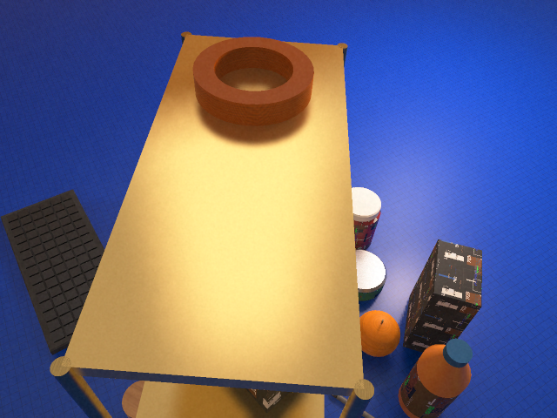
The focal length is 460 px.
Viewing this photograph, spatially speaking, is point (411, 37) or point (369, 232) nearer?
point (369, 232)

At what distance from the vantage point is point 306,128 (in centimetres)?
42.2

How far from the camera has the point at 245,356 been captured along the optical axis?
0.278 meters

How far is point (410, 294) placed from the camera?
0.762 metres

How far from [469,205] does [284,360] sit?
0.743m

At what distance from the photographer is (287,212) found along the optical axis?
1.162ft

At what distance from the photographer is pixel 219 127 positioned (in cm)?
41.7

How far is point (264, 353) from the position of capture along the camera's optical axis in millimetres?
280

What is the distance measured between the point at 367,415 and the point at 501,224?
469 millimetres

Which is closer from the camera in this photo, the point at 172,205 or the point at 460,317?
the point at 172,205

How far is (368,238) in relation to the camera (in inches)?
31.17

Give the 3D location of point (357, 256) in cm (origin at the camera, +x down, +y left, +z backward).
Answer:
(8.0, -13.2, -77.5)

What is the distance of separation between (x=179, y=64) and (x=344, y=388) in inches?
14.26

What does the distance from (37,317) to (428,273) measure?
585mm

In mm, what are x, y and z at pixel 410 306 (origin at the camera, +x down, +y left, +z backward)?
(155, -209, -732)

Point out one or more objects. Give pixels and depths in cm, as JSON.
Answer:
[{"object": "keyboard", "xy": [55, 261], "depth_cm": 76.2}, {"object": "bottle", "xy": [436, 380], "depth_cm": 55.2}, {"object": "box", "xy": [444, 296], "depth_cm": 58.8}]

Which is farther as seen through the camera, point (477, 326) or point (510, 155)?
point (510, 155)

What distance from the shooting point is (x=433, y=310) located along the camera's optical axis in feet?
2.022
